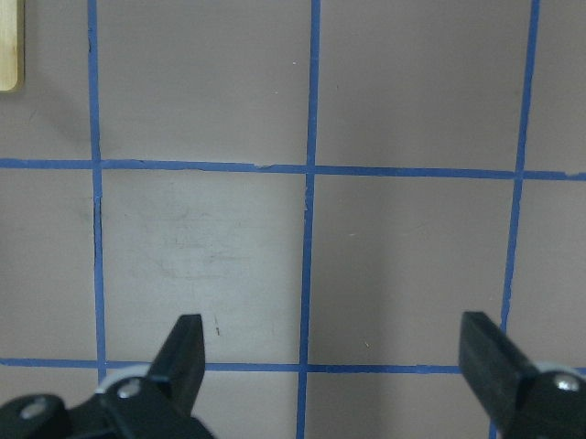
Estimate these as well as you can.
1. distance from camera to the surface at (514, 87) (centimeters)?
48.4
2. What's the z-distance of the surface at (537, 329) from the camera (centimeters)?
50.5
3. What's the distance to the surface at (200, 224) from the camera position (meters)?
0.487
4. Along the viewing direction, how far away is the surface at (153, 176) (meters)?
0.482
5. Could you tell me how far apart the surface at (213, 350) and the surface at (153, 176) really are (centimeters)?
21.5
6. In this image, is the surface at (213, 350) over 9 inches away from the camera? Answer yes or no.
Yes.
